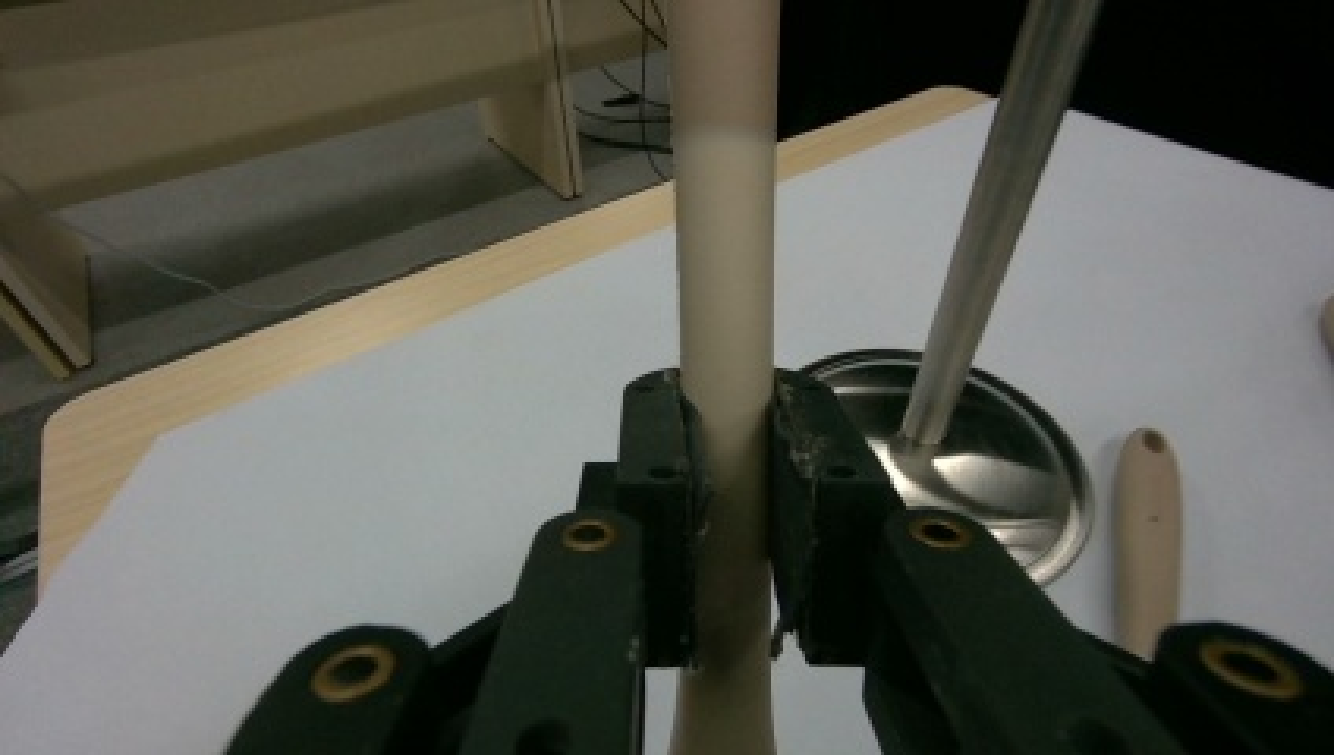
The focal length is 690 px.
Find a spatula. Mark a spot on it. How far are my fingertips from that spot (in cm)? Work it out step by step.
Where the fingertips would meet: pixel (728, 390), depth ≈ 11.2 cm
Spatula: pixel (725, 237), depth ≈ 8.8 cm
Forward = object depth - fingertip depth = 8.8 - 11.2 = -2.4 cm
Right of the fingertips ≈ -0.2 cm
Down from the fingertips ≈ -2.0 cm
Straight-line distance = √(forward² + right² + down²) = √((-2.4)² + (-0.2)² + (-2.0)²) = 3.1 cm
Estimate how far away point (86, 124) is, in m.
1.16
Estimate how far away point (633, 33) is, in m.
1.58
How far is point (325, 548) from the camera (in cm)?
29.3
